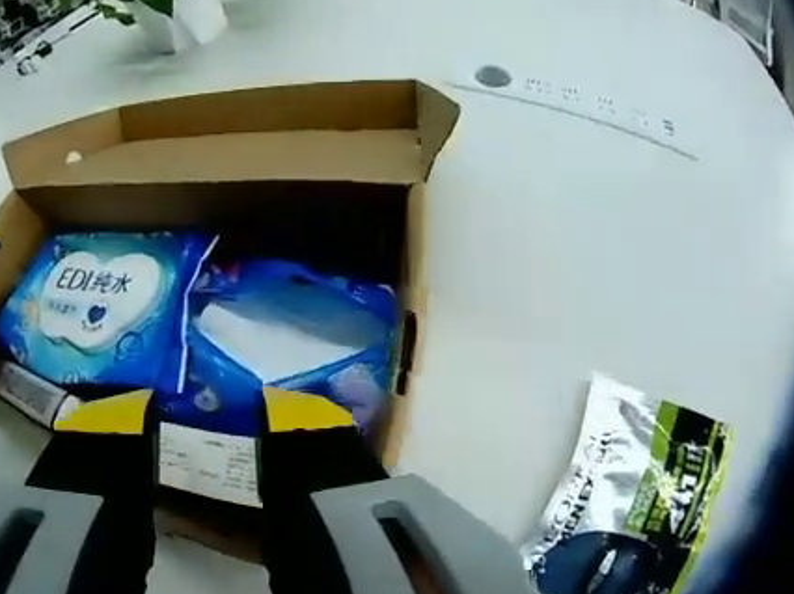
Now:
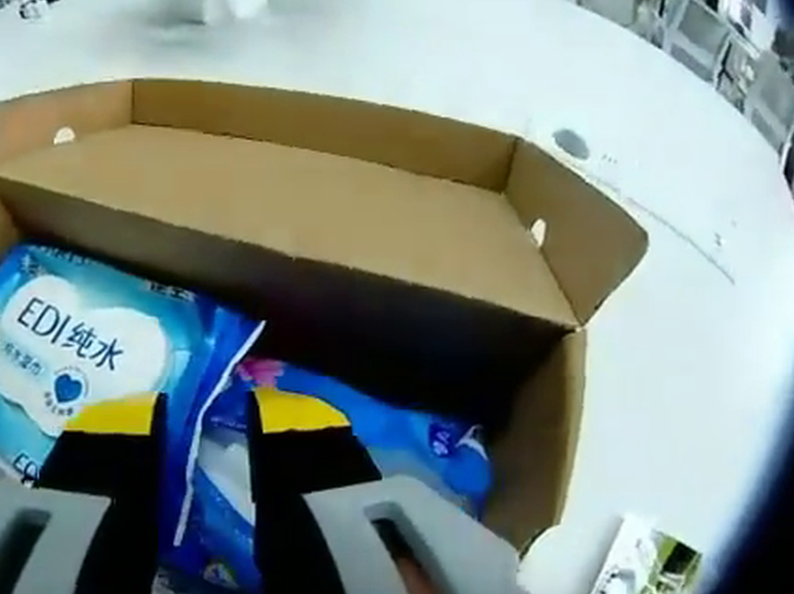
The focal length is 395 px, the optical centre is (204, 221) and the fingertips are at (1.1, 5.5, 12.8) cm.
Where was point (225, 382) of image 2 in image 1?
[200, 272]
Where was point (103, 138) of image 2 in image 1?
[102, 154]
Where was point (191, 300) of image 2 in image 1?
[171, 236]
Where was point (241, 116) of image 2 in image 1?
[207, 117]
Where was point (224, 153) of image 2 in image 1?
[195, 144]
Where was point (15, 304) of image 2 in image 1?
[53, 277]
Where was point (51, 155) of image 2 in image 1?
[65, 169]
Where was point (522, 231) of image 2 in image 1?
[416, 146]
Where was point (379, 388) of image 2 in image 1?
[310, 261]
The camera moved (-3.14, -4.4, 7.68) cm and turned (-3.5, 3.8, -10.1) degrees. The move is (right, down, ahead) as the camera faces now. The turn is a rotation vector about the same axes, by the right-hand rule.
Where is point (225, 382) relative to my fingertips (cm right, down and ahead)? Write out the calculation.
Match in image 1: (200, 272)
Lens distortion: small
With the camera's turn undone = (200, 272) rotated by (3.5, -3.8, 10.1) degrees = (167, 244)
Shift in y = 244 − 382 = -138 px
Pixels from centre = 244 − 221 = 23 px
Depth = (focal length × move down − pixels from centre × move ahead) ÷ shift = (395 × (-4.4) − 23 × 7.68) ÷ (-138) = (-1738 − 176.64) ÷ (-138) = -1914.64 ÷ (-138) = 13.9 cm
Right of the camera ≈ 0.8 cm
Down from the camera ≈ 6.0 cm
From the fingertips = (right, down, depth) − fingertips = (0.8, 6.0, 13.9) − (1.1, 5.5, 12.8) = (-0.3, 0.5, 1.1) cm
Between the fingers? maybe
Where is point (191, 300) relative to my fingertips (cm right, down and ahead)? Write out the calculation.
Match in image 1: (171, 236)
Lens distortion: small
With the camera's turn undone = (171, 236) rotated by (3.5, -3.8, 10.1) degrees = (145, 204)
Shift in y = 204 − 300 = -96 px
Pixels from centre = 204 − 221 = -17 px
Depth = (focal length × move down − pixels from centre × move ahead) ÷ shift = (395 × (-4.4) − (-17) × 7.68) ÷ (-96) = (-1738 − (-130.56)) ÷ (-96) = -1607.44 ÷ (-96) = 16.7 cm
Right of the camera = (x − centre x) × depth ÷ focal length = (191 − 204) × 16.7 ÷ 395 = -0.5 cm
Down from the camera = (y − centre y) × depth ÷ focal length = (300 − 221) × 16.7 ÷ 395 = 3.3 cm
From the fingertips = (right, down, depth) − fingertips = (-0.5, 3.3, 16.7) − (1.1, 5.5, 12.8) = (-1.6, -2.2, 3.9) cm
Between the fingers? no
